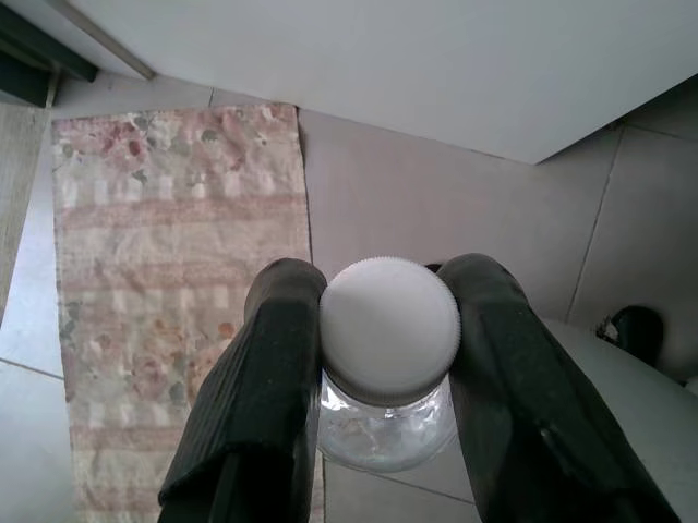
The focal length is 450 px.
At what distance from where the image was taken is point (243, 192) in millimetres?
657

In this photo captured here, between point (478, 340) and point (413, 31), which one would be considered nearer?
point (478, 340)

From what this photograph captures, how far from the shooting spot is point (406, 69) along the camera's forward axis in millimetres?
408

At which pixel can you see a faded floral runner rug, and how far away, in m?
[164, 241], 0.671 m

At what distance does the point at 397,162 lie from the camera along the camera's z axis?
63.2cm

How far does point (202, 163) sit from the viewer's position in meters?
0.66

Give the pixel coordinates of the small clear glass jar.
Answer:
(390,361)

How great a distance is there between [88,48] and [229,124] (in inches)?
7.85

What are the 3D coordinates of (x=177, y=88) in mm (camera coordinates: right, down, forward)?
(-263, -260, 662)

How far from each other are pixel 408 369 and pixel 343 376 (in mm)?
11

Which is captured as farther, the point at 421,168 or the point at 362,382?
the point at 421,168

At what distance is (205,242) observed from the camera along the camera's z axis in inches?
26.17

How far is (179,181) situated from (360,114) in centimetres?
29.1

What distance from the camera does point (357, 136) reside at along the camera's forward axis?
0.64m

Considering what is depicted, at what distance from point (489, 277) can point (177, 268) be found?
0.66 metres

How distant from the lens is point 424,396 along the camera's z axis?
0.08 meters

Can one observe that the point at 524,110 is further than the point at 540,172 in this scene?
No

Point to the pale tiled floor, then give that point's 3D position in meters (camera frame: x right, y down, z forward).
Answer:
(436, 207), at (0.121, -0.076, 0.629)

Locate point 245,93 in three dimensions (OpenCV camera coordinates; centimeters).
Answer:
(-15.5, -24.7, 64.7)

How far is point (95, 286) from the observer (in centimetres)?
68.3
